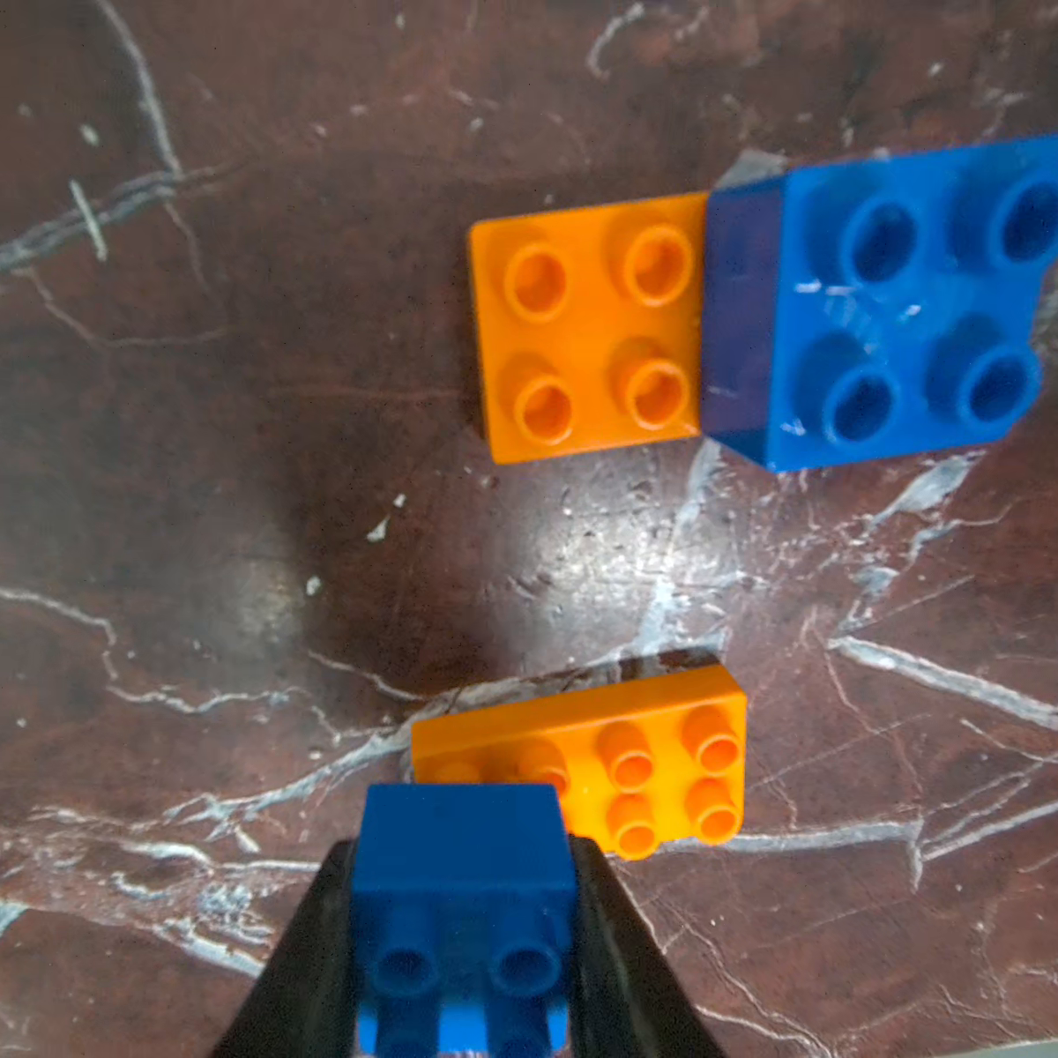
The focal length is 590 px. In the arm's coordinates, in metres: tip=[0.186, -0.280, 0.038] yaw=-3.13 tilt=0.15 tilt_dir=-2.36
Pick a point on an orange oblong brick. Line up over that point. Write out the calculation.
Orange oblong brick: at (632, 761)
Spot straight below the gripper: (459, 862)
Offset right in the image: about 0.034 m
Offset up in the image: about 0.004 m
Image right, in the arm's axes = (cos(yaw), sin(yaw)) = (cos(-3.13), sin(-3.13)) = (-1.000, -0.012)
Image up, in the arm's axes = (-sin(yaw), cos(yaw)) = (0.012, -1.000)
Move = offset right * image right + offset up * image up = 0.034 * (-1.000, -0.012) + 0.004 * (0.012, -1.000) = (-0.034, -0.004) m
New position = tip + move = (0.186, -0.280) + (-0.034, -0.004) = (0.152, -0.284) m
Distance to move = sqrt((-0.034)^2 + (-0.004)^2) = 0.034 m
Lined up before the move (within 0.02 m)? 0.034 >= 0.02, so no
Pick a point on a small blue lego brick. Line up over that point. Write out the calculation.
Small blue lego brick: at (462, 916)
Spot straight below the gripper: (459, 862)
Offset right in the image: about -0.001 m
Offset up in the image: about 0.005 m, after correcting for the viewing angle (in raw pixels, the point is below the landing spot)
Image right, in the arm's axes = (cos(yaw), sin(yaw)) = (cos(-3.13), sin(-3.13)) = (-1.000, -0.012)
Image up, in the arm's axes = (-sin(yaw), cos(yaw)) = (0.012, -1.000)
Move = offset right * image right + offset up * image up = -0.001 * (-1.000, -0.012) + 0.005 * (0.012, -1.000) = (0.001, -0.005) m
New position = tip + move = (0.186, -0.280) + (0.001, -0.005) = (0.187, -0.285) m
Distance to move = sqrt(0.001^2 + (-0.005)^2) = 0.005 m
Lined up before the move (within 0.02 m)? 0.005 < 0.02, so yes
